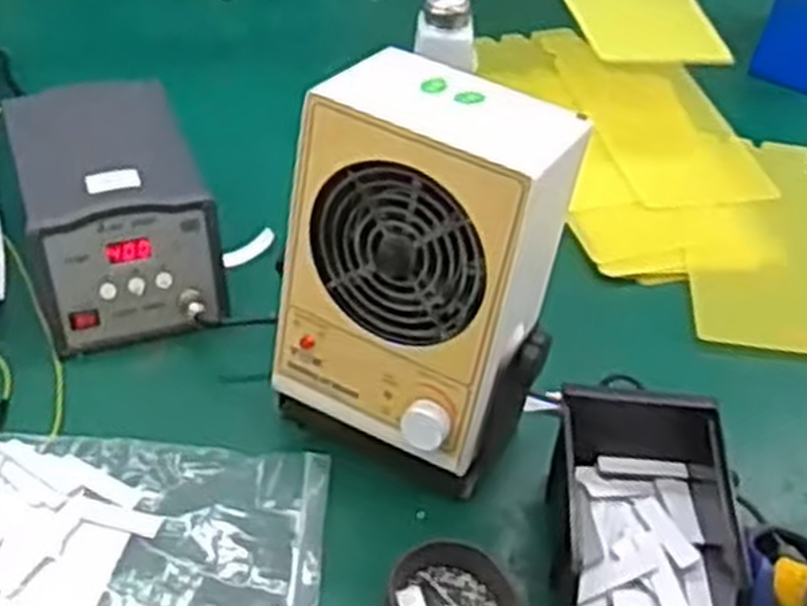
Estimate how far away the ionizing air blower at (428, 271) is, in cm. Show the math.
Edge pixels: (451, 66), (377, 445)
Physical size ≈ 24.2 cm
Apparent size = √((451 - 377)² + (445 - 66)²) = 386 px
Focal length ≈ 1070 px
Distance = focal length · physical size / apparent size = 1070 · 24.2 / 386 = 67.1 cm
